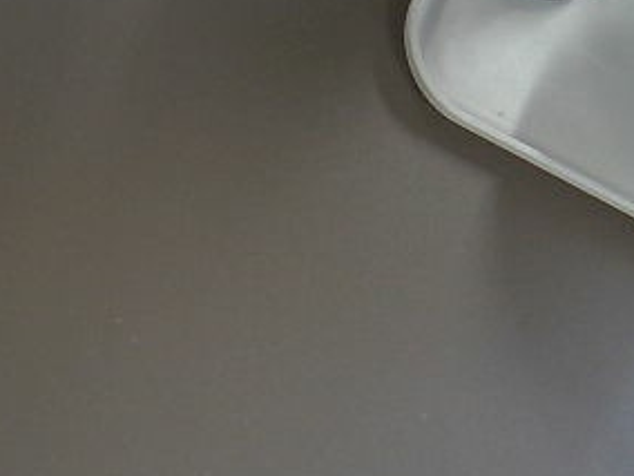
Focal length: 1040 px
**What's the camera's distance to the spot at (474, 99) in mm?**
About 405 millimeters from the camera.

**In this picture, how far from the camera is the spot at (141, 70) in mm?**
Roughly 361 millimeters.

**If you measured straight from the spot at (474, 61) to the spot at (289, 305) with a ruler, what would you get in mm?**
My estimate is 118 millimeters.

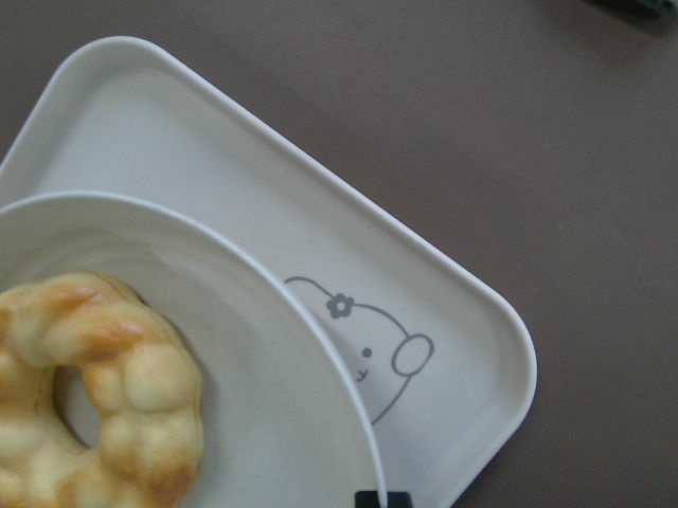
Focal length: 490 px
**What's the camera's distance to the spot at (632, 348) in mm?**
About 176 millimeters from the camera.

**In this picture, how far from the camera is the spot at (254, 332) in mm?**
Roughly 182 millimeters.

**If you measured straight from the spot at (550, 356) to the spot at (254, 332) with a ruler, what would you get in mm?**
My estimate is 110 millimeters.

